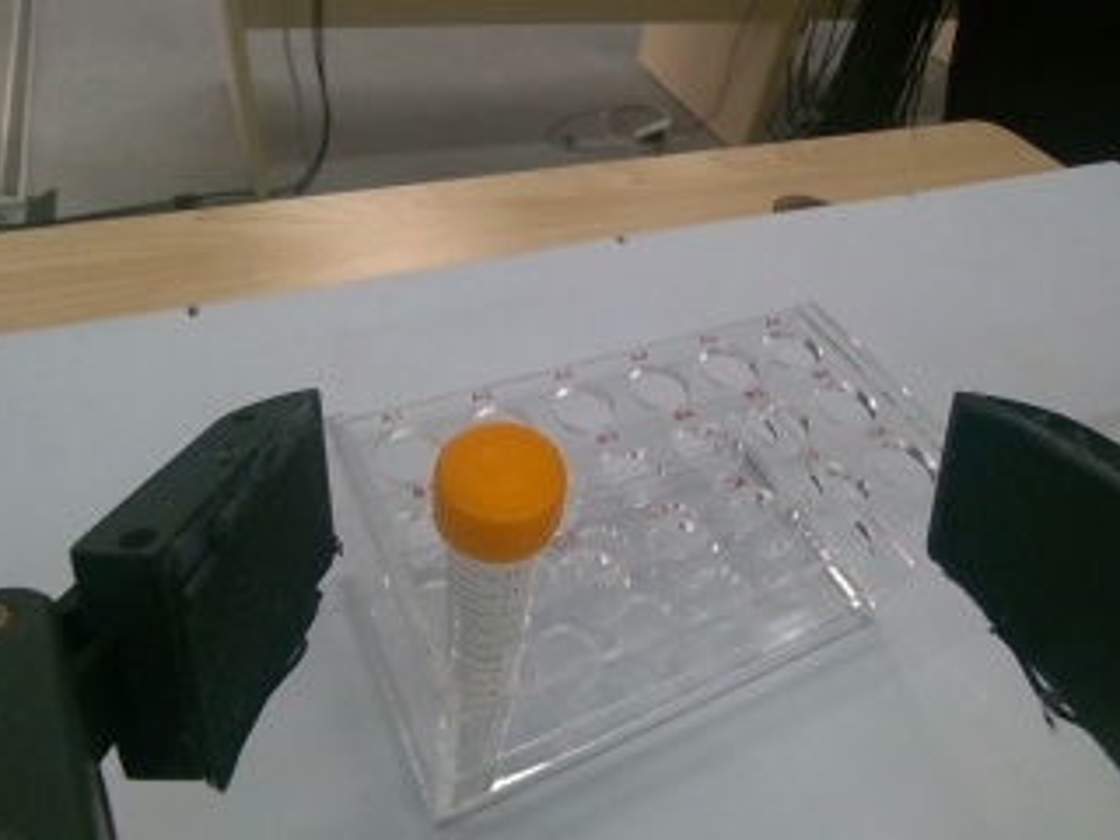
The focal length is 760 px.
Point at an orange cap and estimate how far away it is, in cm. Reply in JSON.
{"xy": [498, 467], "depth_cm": 11.9}
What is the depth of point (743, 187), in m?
0.477
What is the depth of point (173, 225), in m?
0.377
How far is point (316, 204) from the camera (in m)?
0.405
